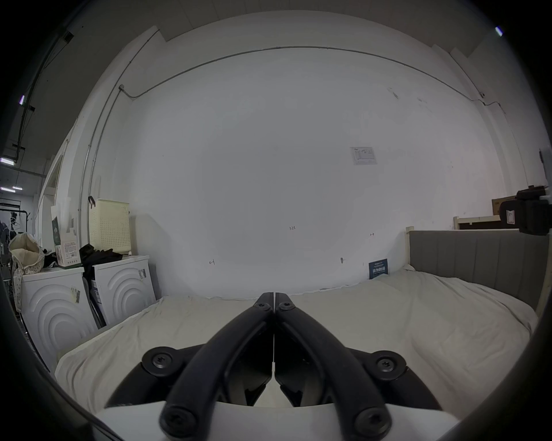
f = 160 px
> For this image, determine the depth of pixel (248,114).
4.0 feet
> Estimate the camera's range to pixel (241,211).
3.9 feet
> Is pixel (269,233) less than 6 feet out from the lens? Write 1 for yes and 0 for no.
1
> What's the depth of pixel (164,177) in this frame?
4.1 feet
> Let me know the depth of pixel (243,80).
4.1 feet
